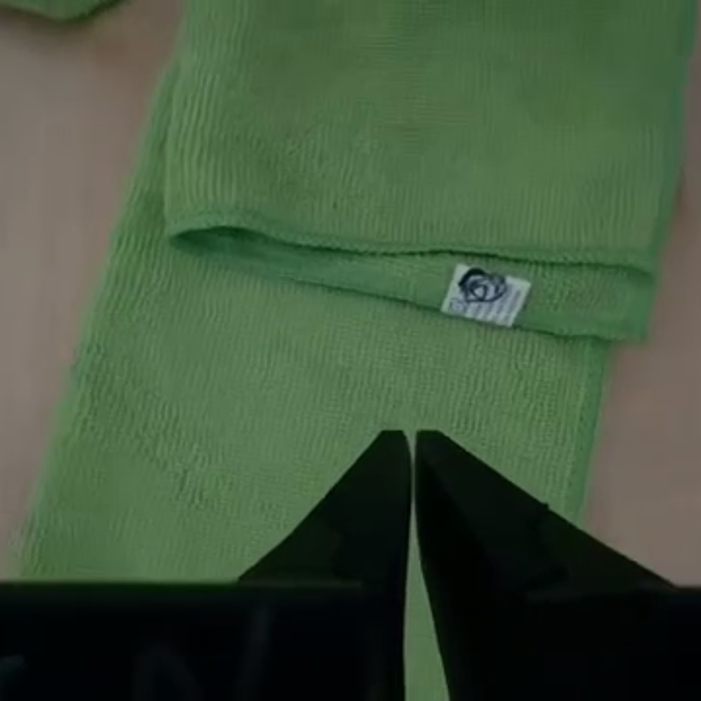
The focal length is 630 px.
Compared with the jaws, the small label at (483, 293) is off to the right.
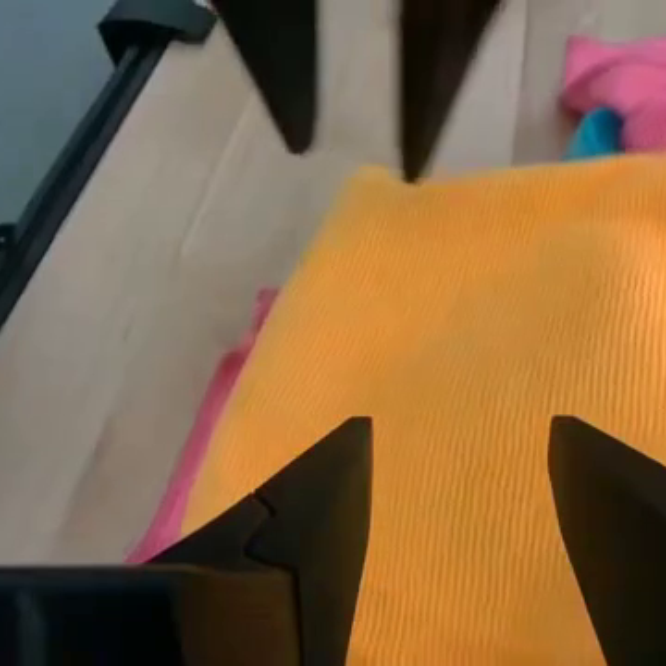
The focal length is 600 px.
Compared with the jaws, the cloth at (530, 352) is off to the right.
